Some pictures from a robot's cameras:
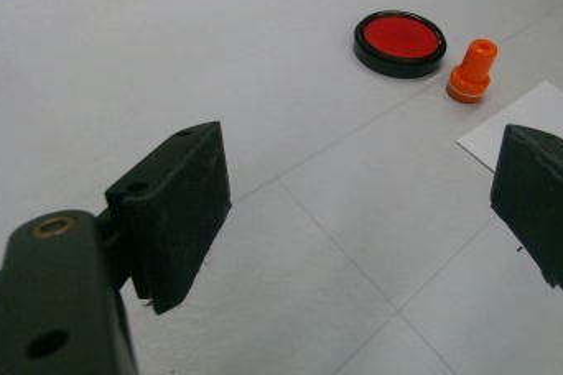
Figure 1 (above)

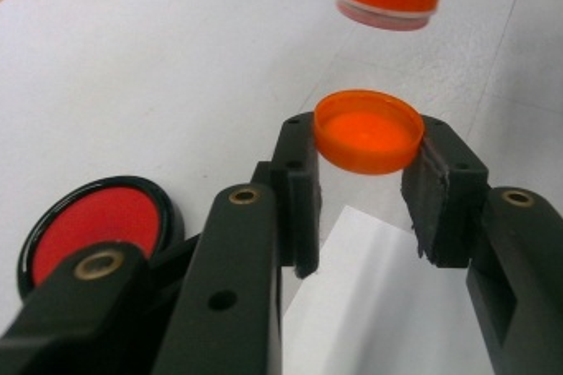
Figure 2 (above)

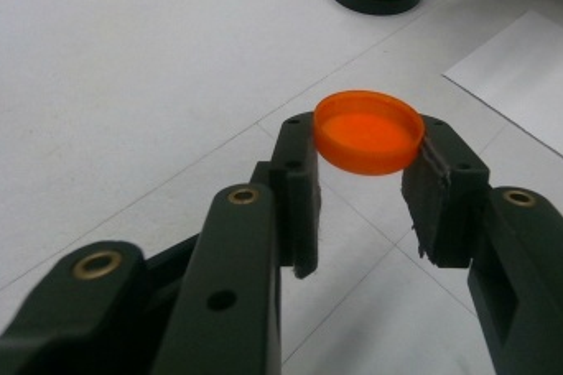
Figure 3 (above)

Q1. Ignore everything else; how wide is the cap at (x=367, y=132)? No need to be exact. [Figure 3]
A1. That'd be about 32 mm.

